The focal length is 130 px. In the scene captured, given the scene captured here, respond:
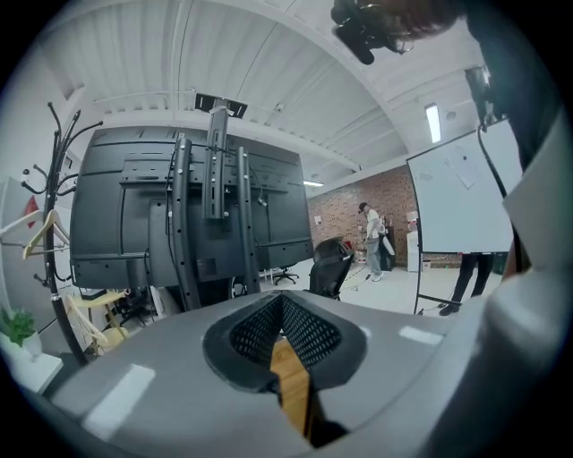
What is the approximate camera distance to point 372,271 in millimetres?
2318

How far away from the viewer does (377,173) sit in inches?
110.60

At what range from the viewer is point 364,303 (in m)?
1.59

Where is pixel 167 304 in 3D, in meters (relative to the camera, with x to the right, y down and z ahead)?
(-0.775, 0.526, 0.670)

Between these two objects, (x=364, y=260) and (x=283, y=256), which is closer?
(x=283, y=256)

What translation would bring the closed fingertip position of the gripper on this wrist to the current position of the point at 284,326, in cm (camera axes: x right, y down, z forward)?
(-0.7, 2.9, -1.4)

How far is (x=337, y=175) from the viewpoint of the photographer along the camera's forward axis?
366.0 centimetres

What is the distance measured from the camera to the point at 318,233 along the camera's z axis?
4.44 m

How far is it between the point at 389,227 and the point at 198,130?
11.427ft

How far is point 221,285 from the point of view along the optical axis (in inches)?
31.82

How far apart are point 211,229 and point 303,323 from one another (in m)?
0.46

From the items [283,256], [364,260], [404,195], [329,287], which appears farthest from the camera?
[364,260]

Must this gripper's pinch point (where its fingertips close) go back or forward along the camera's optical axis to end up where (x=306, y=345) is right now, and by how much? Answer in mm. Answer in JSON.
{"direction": "back", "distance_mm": 37}

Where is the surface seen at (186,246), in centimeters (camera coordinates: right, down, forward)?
(-26.5, 5.4, 32.5)

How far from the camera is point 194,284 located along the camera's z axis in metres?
0.32

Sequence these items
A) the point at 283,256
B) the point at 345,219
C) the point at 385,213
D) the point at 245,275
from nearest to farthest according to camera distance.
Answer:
the point at 245,275, the point at 283,256, the point at 385,213, the point at 345,219

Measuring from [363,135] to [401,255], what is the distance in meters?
2.67

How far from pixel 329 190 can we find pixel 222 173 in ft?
13.14

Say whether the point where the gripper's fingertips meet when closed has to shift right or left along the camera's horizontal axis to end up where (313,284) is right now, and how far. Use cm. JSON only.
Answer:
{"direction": "right", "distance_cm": 17.7}

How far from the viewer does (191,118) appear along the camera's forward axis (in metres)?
1.25

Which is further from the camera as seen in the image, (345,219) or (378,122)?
(345,219)

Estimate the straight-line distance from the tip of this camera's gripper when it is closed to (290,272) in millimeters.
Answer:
3042

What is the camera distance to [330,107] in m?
1.47

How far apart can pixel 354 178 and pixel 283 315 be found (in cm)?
398.5

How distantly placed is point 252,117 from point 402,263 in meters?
4.05

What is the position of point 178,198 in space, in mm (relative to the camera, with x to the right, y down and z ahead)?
(-291, -81, 319)

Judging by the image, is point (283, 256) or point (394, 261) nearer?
point (283, 256)
